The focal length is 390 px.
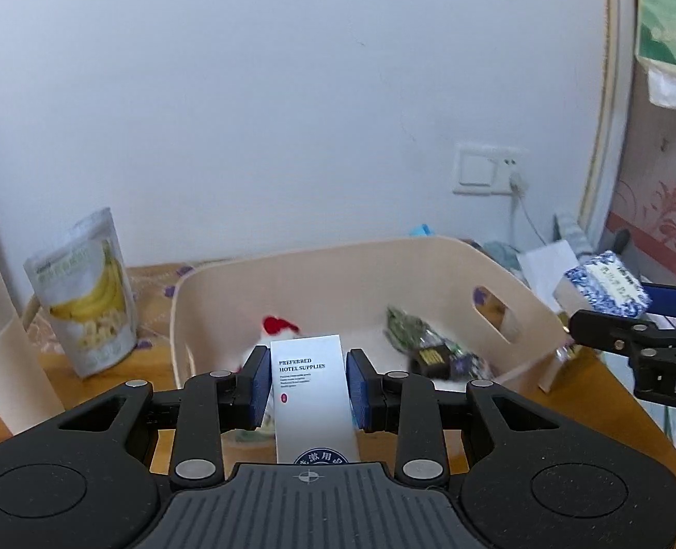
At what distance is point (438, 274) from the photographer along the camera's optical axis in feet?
1.36

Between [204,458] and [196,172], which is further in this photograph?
[196,172]

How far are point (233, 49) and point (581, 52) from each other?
662 millimetres

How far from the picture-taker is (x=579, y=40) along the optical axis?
1.802 feet

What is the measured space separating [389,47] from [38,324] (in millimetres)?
627

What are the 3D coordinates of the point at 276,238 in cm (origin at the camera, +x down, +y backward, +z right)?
(-5.5, -58.9, -9.4)

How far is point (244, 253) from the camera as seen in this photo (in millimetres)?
587

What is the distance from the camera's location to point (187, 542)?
1.67 inches

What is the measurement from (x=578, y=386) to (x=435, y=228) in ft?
1.24

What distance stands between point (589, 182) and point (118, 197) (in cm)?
92.9

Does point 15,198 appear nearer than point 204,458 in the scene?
No

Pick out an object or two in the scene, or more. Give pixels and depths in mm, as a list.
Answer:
- desk [621,391]: 355 mm
- beige bin [337,262]: 376 mm

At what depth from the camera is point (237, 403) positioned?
100 millimetres

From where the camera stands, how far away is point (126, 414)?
0.244ft

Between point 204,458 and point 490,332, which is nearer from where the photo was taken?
point 204,458

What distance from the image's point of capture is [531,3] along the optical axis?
492 millimetres

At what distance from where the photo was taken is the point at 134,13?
363 mm

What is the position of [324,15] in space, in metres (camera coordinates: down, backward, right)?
(-0.352, -0.439, -0.012)
